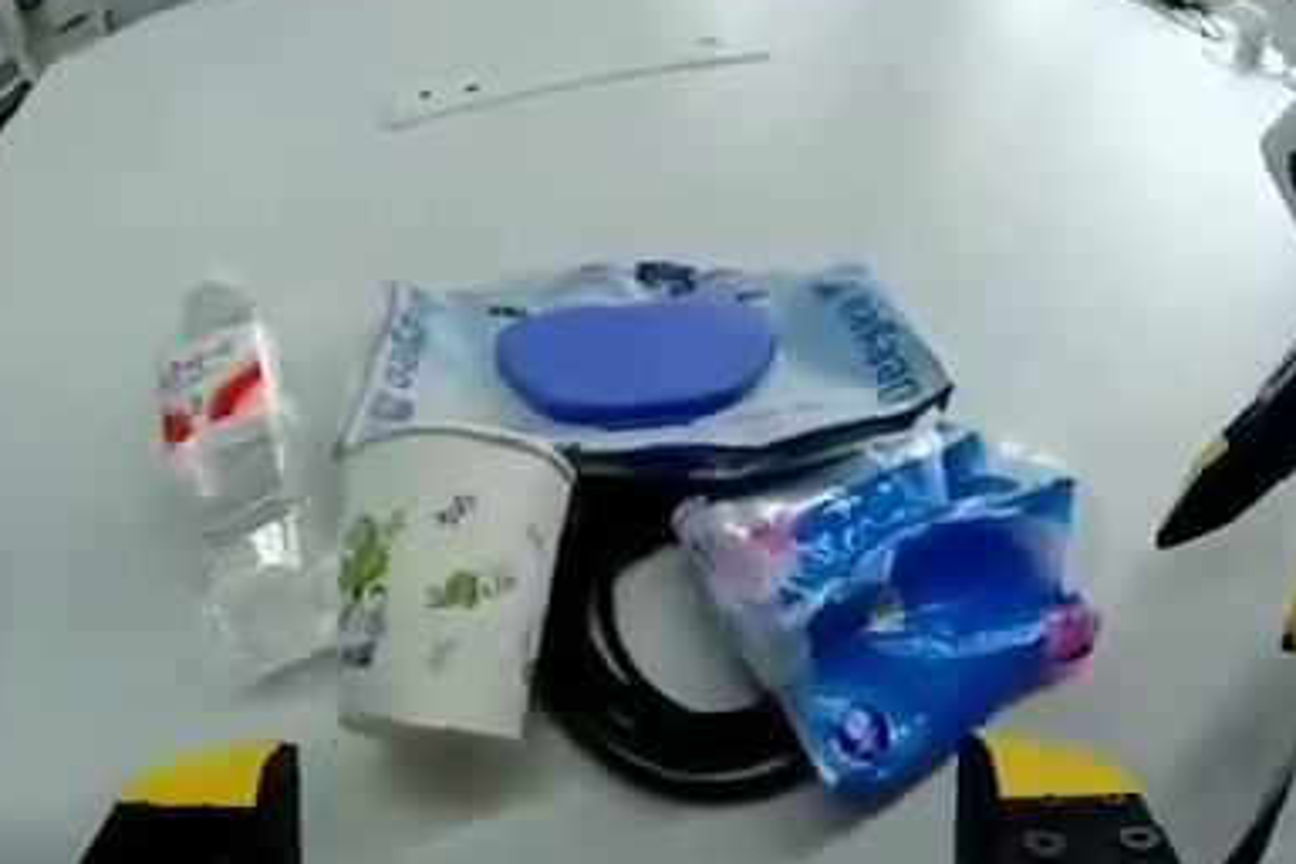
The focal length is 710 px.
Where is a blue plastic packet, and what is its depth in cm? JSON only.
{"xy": [896, 595], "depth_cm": 20.9}
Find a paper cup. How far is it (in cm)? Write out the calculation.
Position in the image: (453, 507)
Opposite edges: (343, 575), (549, 585)
Apparent span = sqrt((549 - 343)^2 + (585 - 575)^2) = 206 px
Real span ≈ 5.7 cm
Distance = focal length * real span / apparent span = 710 * 5.7 / 206 = 19.6 cm
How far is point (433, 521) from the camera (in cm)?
18.3
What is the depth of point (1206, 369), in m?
0.31
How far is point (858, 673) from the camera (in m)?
0.19
